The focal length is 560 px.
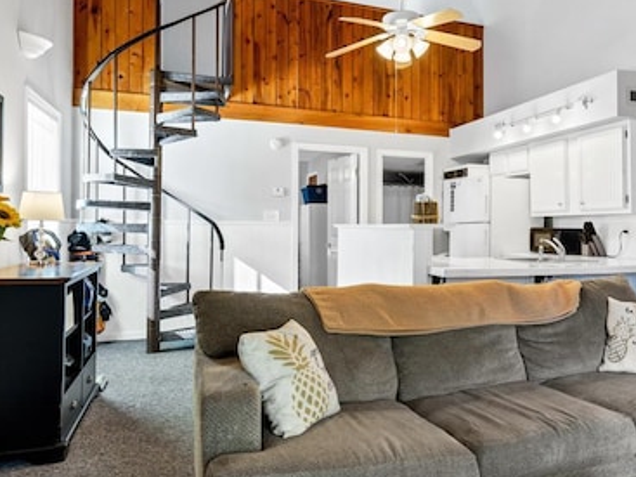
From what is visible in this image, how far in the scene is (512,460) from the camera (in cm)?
185

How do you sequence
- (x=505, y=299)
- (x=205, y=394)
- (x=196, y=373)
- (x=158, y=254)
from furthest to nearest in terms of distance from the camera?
(x=158, y=254), (x=505, y=299), (x=196, y=373), (x=205, y=394)

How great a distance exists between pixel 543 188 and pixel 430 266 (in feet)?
6.88

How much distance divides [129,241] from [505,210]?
3.87 m

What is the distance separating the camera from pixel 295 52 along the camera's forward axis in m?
6.17

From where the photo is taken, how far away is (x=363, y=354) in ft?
7.74

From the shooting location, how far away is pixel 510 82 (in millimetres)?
6148

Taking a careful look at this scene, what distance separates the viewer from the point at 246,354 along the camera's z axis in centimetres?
207

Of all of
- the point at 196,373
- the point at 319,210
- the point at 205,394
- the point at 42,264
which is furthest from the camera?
the point at 319,210

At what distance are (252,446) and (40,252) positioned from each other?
254cm

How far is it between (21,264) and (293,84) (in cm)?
335

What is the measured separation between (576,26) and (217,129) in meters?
3.82

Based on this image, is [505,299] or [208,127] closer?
[505,299]

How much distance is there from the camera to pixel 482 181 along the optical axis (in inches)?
233

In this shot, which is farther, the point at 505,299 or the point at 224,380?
the point at 505,299

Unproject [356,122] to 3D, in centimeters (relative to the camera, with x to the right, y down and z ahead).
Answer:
(46, -135, 650)

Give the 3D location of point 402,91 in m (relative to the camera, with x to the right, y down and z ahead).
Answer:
(1.01, -1.74, 6.52)

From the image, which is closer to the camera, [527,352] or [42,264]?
[527,352]

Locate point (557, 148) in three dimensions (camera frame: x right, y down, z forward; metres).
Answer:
(2.22, -0.83, 4.97)

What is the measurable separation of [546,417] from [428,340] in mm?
604

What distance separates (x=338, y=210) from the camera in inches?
287

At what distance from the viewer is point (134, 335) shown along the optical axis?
239 inches

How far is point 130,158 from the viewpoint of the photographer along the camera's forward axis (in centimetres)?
522
